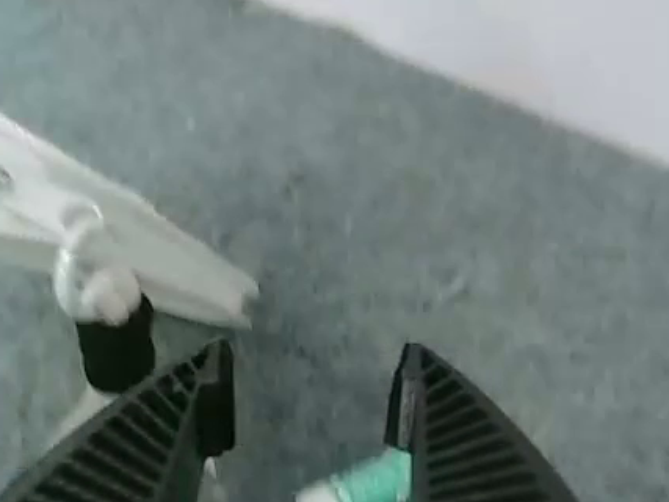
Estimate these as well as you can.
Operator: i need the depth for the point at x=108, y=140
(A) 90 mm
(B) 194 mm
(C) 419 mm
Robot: (C)
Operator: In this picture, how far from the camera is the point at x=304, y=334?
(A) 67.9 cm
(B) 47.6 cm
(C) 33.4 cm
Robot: (C)
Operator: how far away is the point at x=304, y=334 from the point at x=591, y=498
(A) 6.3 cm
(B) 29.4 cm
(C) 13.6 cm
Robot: (C)
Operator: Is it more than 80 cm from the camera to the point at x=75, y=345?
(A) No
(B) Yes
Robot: (A)
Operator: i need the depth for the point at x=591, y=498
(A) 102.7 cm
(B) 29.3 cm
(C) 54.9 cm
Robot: (B)
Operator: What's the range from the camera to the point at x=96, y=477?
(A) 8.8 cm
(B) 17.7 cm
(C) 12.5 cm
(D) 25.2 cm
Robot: (A)
